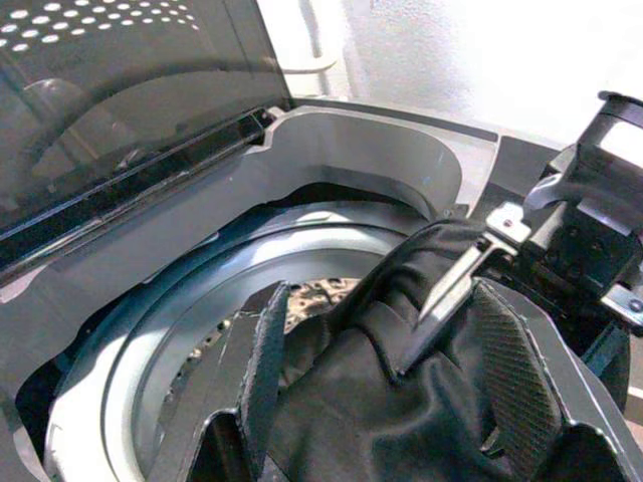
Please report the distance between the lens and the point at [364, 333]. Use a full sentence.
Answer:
The distance between the lens and the point at [364, 333] is 0.214 metres.
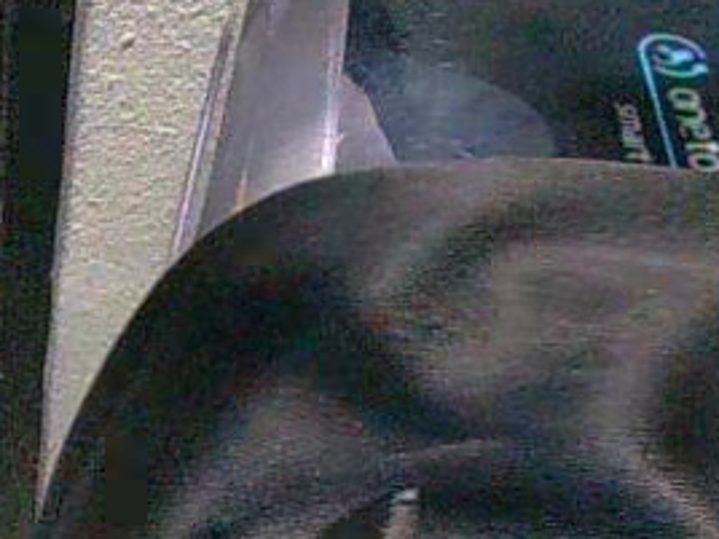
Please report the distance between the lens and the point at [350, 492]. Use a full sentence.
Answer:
The distance between the lens and the point at [350, 492] is 0.109 metres.
